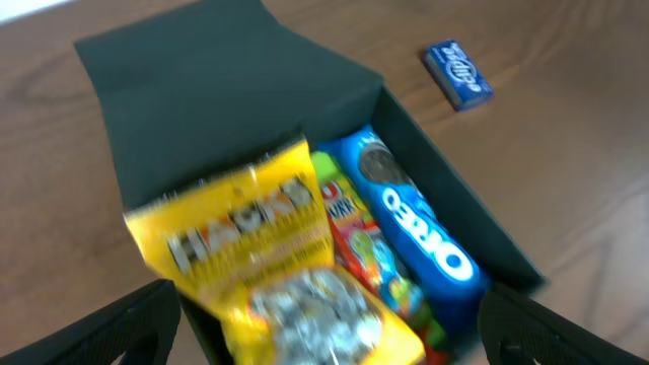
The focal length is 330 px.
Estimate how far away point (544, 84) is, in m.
0.382
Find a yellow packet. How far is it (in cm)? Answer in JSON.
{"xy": [235, 239], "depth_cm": 18.9}
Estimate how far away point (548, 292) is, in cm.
28.5
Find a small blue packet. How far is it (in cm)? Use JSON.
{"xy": [464, 86], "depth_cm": 33.7}
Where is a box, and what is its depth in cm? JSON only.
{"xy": [213, 81], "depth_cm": 29.1}
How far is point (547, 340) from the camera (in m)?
0.067
